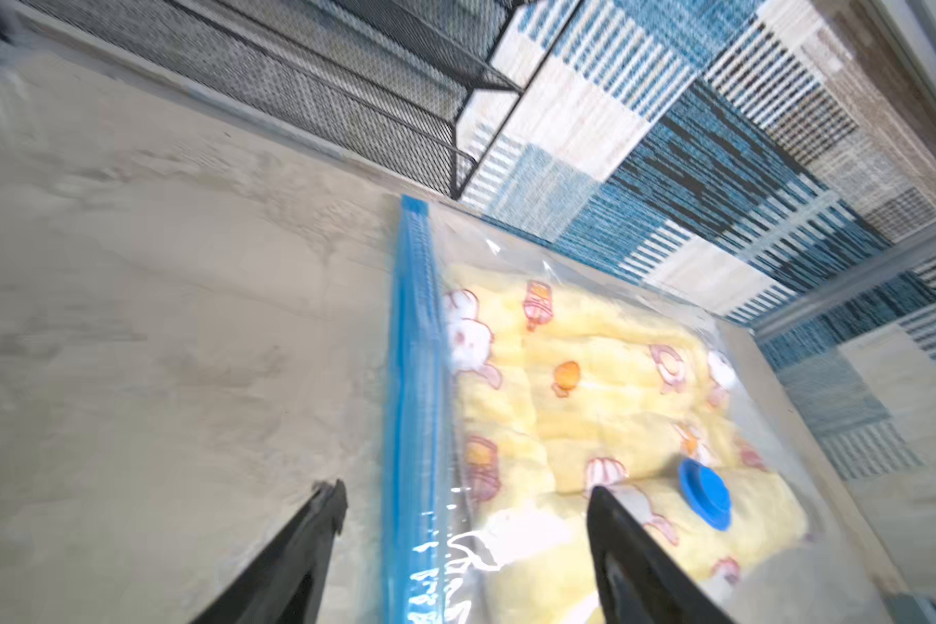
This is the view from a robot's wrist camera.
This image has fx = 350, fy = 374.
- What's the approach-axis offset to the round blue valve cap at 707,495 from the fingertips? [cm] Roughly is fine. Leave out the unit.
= 12
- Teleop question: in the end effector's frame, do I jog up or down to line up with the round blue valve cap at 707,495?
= down
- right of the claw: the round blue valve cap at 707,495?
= yes
